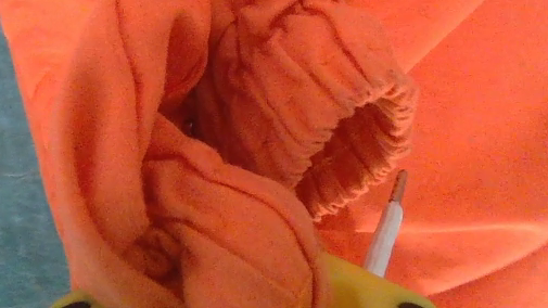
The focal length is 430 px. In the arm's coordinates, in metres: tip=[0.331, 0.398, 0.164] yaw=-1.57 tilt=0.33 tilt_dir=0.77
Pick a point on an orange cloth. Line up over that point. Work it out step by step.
Orange cloth: at (497, 230)
Going straight down, the gripper lands at: (304, 108)
Gap right in the picture ≈ 0.098 m
Gap up in the picture ≈ -0.056 m
Picture right, in the arm's axes = (cos(yaw), sin(yaw)) = (cos(-1.57), sin(-1.57)) = (0.001, -1.000)
Picture up, in the arm's axes = (-sin(yaw), cos(yaw)) = (1.000, 0.001)
Move = gap right · picture right + gap up · picture up = 0.098 · (0.001, -1.000) + (-0.056) · (1.000, 0.001) = (-0.056, -0.098) m
Goal = tip + move = (0.331, 0.398) + (-0.056, -0.098) = (0.275, 0.300) m
Distance to move = √((-0.056)² + (-0.098)²) = 0.113 m
Lined up before the move (within 0.02 m)? 0.113 ≥ 0.02, so no
